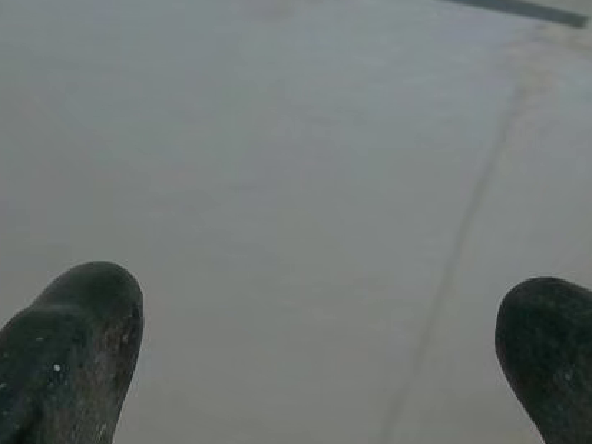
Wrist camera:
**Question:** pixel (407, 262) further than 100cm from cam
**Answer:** no

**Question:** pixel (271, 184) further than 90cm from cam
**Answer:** no

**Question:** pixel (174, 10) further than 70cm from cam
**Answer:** no

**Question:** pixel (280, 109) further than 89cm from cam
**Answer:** no

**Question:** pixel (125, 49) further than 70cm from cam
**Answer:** no

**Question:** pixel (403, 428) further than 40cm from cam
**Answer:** yes

